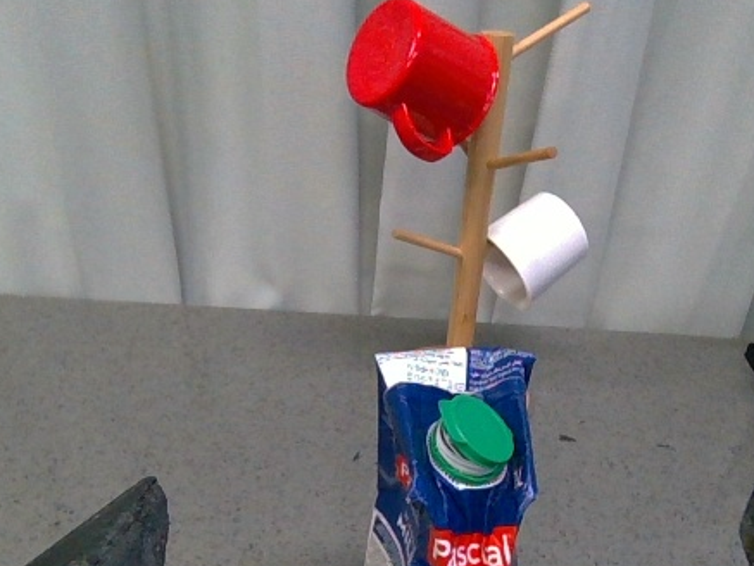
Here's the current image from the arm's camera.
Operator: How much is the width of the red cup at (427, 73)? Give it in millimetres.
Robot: Somewhere near 94 mm.
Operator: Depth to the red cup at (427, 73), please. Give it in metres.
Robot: 0.402 m or so.
